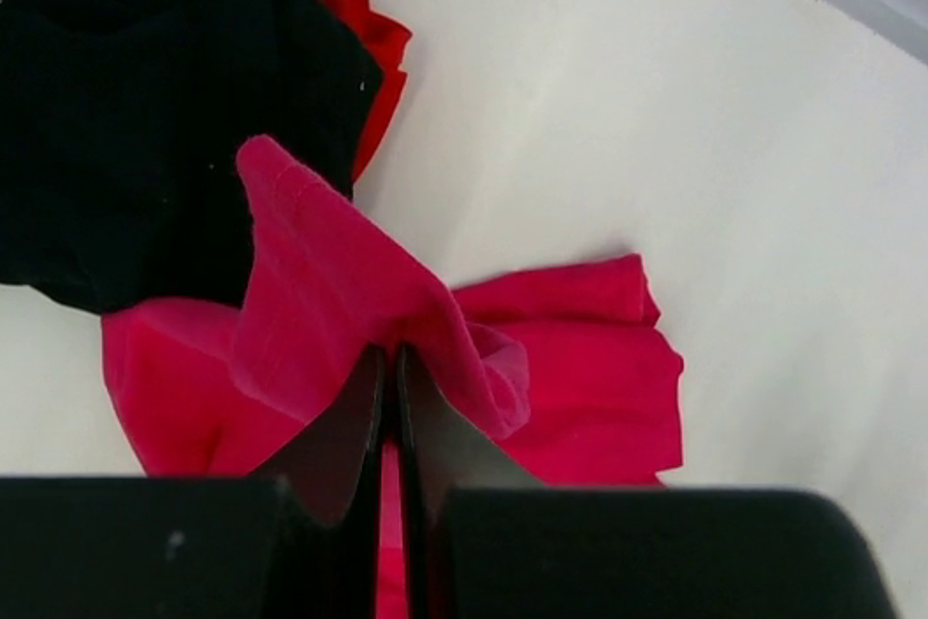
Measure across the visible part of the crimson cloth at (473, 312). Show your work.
Physical size ≈ 32.3 cm
Edge pixels: (143, 304), (656, 317)
Size in pixels = √((656 - 143)² + (317 - 304)²) = 513 px
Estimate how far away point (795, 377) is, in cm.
47.7
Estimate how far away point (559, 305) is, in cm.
45.5
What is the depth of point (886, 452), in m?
0.483
